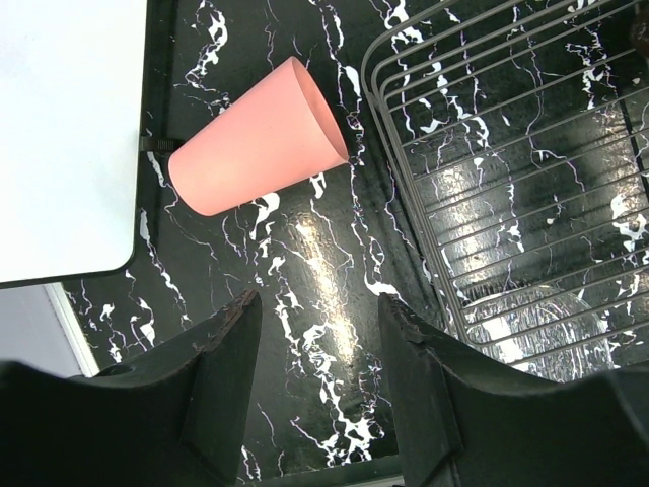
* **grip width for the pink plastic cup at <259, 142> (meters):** 0.072
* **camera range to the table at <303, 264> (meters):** 0.377
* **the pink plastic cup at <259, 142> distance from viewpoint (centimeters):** 28.3
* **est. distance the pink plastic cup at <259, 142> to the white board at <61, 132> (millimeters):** 156
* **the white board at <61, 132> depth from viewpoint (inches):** 11.8
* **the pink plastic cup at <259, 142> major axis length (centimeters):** 14.6
